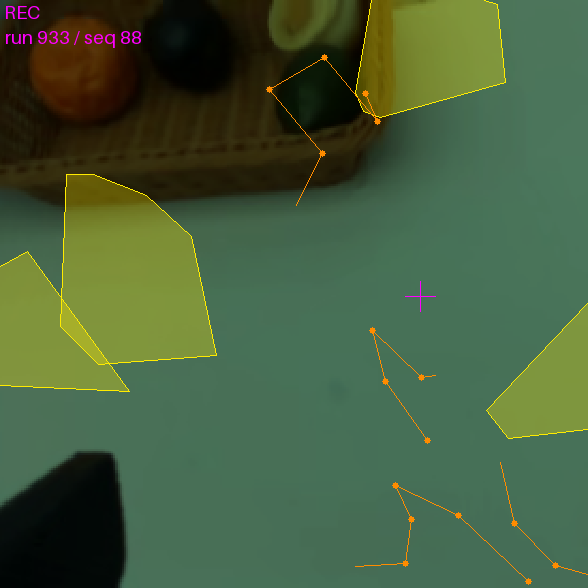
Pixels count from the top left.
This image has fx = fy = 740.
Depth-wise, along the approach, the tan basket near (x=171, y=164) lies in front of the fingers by 35.5 cm.
